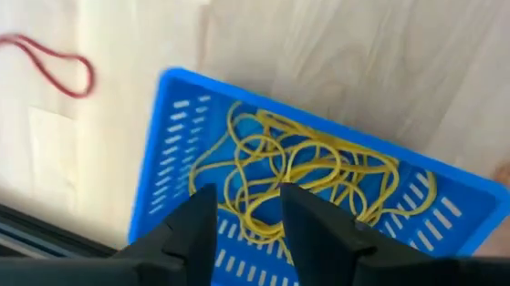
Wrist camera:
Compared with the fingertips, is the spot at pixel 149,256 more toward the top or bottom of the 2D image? bottom
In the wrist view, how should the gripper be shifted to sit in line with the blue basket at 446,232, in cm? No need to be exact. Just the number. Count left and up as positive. [-9, -3]
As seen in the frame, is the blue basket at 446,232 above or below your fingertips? below
